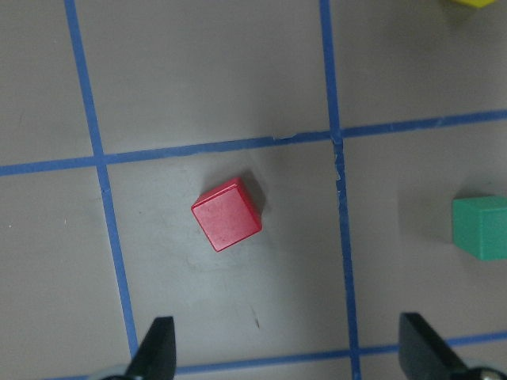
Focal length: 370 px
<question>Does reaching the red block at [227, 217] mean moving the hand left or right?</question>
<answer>Left, that's it.</answer>
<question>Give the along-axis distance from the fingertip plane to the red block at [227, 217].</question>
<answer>Roughly 0.17 m ahead of the tips.</answer>
